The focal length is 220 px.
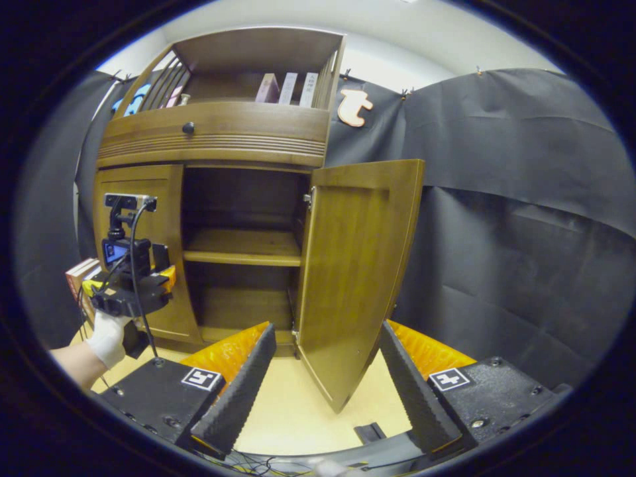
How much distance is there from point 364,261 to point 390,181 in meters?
0.103

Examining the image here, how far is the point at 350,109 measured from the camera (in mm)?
885

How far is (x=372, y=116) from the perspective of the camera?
0.945 metres

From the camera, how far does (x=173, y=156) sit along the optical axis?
1.073 feet

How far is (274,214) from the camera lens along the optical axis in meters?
0.799

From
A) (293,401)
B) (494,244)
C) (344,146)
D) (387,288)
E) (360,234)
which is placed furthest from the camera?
(344,146)

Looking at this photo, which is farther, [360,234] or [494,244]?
[494,244]

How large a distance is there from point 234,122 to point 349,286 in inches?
15.72

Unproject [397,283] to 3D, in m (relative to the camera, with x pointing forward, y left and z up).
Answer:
(0.173, -0.069, -0.044)

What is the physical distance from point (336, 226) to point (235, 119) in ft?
1.051

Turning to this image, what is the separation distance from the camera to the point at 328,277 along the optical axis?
13.18 inches

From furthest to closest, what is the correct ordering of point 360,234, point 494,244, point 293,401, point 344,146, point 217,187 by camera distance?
point 344,146 → point 217,187 → point 494,244 → point 293,401 → point 360,234

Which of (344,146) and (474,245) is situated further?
(344,146)

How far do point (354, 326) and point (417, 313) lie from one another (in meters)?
0.813

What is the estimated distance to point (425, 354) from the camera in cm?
8.8

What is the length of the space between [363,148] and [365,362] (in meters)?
1.052

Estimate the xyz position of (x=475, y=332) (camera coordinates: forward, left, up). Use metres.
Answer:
(0.555, -0.587, -0.401)

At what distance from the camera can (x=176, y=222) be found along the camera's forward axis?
1.224 ft

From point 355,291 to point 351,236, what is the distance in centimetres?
7.7

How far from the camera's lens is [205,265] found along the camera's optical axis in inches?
30.70

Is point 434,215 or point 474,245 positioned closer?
point 474,245

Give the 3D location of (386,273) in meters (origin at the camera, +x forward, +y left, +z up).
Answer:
(0.187, -0.064, -0.037)

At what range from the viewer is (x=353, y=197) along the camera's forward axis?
0.255 m
